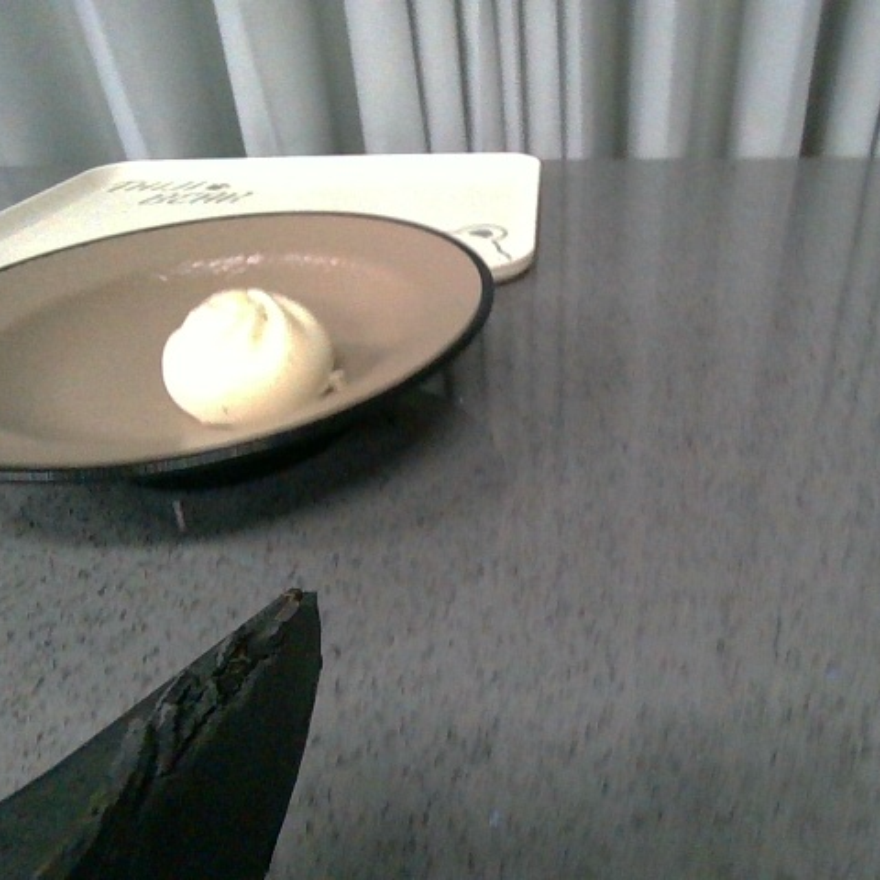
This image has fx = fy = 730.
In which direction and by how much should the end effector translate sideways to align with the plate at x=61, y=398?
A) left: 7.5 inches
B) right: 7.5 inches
A
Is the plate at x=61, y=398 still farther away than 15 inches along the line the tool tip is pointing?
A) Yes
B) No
B
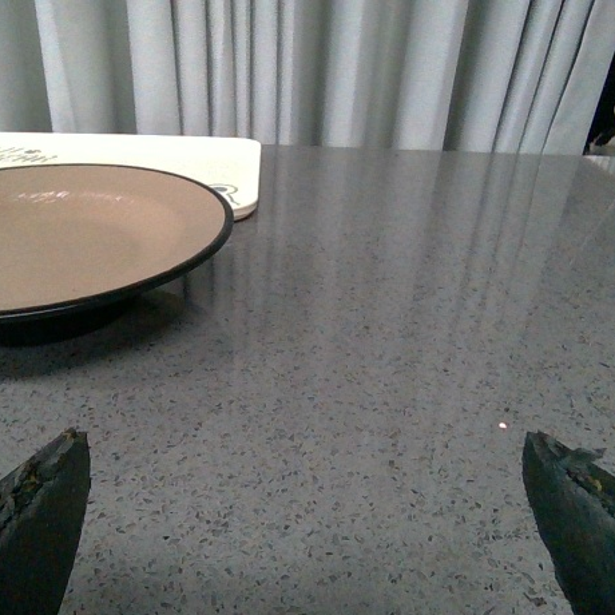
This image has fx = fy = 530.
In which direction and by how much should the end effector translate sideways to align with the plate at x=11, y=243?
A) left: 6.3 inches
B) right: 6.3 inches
A
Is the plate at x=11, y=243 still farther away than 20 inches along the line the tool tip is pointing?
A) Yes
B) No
B
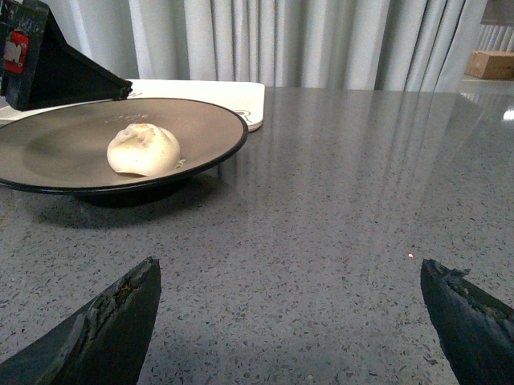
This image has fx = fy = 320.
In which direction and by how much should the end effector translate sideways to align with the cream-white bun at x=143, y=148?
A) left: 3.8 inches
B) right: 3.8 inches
A
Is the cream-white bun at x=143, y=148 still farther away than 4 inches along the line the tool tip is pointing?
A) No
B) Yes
B
